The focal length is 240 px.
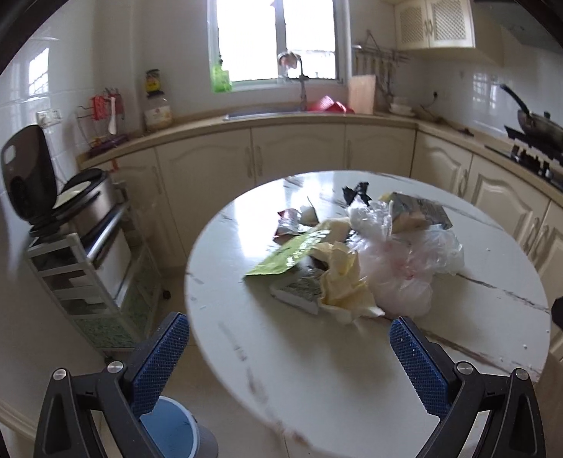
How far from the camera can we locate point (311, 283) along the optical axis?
0.741 feet

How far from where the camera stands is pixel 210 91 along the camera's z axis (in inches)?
49.12

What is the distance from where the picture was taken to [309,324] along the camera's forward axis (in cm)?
19.6

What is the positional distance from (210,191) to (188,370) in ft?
2.560

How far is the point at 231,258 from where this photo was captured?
0.280 m

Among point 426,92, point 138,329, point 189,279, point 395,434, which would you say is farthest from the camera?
point 426,92

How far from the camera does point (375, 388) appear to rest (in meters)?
0.138

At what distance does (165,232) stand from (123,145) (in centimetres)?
50.2

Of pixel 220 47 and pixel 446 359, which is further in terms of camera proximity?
pixel 220 47

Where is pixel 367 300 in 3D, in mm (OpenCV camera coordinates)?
(71, 58, 182)

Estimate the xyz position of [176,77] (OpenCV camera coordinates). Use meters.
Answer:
(-0.635, -0.930, 1.137)

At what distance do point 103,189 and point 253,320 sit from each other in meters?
0.760

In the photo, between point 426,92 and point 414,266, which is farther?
point 426,92

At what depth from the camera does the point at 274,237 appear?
0.312 meters

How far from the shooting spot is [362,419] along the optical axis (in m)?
0.118

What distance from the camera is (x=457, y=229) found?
310mm

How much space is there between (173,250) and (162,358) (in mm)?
1176

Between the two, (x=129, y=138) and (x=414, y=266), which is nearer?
(x=414, y=266)

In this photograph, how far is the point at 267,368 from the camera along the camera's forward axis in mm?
161

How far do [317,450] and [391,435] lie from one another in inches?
2.07

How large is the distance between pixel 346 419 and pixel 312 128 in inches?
39.77

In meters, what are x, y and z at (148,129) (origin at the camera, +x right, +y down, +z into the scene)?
(-0.772, -0.591, 1.156)

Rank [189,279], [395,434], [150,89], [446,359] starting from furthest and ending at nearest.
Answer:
[150,89]
[189,279]
[395,434]
[446,359]
